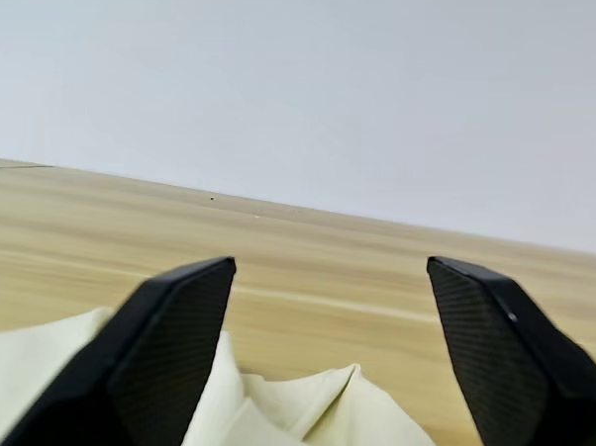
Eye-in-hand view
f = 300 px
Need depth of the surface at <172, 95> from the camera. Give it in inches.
20.7
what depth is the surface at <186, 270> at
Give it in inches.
3.0
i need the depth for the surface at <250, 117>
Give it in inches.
20.7
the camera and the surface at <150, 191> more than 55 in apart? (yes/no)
No.
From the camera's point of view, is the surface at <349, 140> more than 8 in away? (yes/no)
Yes.
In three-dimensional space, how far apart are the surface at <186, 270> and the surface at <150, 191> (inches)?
21.5
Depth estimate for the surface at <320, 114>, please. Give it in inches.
20.4
